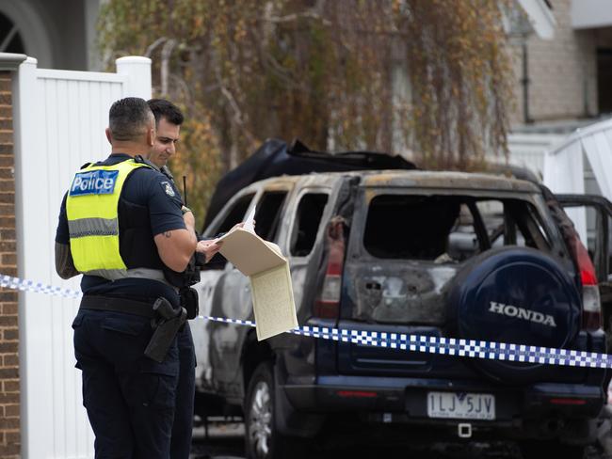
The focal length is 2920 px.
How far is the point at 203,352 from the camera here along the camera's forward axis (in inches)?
773

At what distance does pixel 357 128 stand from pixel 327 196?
37.8 feet

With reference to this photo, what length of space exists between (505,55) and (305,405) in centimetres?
1601

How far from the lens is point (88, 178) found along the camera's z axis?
1137 centimetres

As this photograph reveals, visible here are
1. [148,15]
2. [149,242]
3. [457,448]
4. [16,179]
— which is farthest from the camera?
[148,15]

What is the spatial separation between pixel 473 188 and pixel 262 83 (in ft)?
44.0

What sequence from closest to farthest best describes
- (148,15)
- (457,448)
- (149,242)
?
(149,242) < (457,448) < (148,15)

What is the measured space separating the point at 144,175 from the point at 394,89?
67.7ft

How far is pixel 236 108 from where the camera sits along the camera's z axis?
2941 cm

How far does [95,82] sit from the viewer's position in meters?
16.4

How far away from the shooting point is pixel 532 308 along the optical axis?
1603cm

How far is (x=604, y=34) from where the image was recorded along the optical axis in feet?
194

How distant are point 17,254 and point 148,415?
465 cm

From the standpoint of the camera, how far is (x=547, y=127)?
175 feet

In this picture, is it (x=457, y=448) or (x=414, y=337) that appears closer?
(x=414, y=337)

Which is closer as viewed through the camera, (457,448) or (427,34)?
(457,448)

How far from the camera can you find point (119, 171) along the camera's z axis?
11.2m

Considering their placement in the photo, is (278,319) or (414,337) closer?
(278,319)

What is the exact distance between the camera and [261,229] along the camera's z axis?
19312 millimetres

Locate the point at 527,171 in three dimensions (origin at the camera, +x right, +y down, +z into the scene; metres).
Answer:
(2.28, -0.60, 30.00)

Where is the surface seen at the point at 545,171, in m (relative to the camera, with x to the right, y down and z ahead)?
(2.21, -0.53, 26.95)

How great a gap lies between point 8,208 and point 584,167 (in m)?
9.15

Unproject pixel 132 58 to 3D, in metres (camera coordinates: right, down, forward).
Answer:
(-0.98, -0.96, 16.45)
